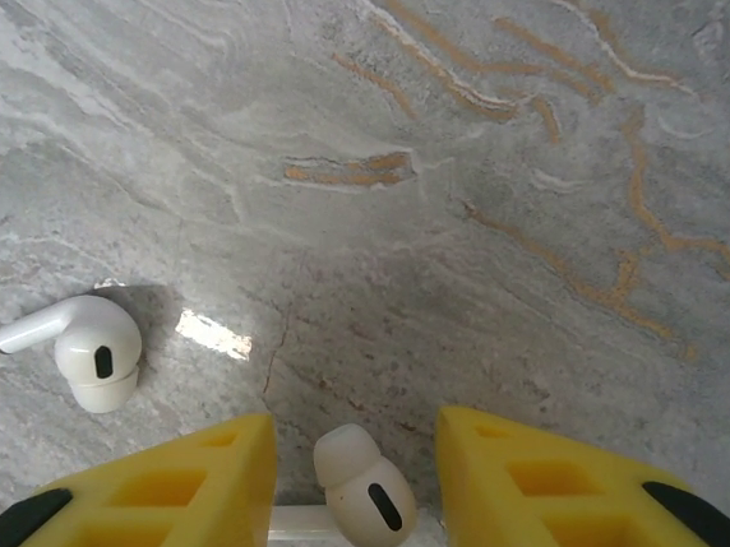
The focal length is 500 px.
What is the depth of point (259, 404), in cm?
10.2
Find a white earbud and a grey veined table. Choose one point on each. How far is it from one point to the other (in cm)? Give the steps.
White earbud: pixel (83, 350), depth ≈ 9.0 cm
Grey veined table: pixel (476, 194), depth ≈ 8.9 cm
Difference in the image plane ≈ 7.6 cm
Depth difference = 9.0 - 8.9 = 0.1 cm
Distance = √(difference in the image plane² + depth difference²) = √(7.6² + 0.1²) = 7.6 cm
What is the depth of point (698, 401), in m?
0.089
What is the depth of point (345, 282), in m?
0.096
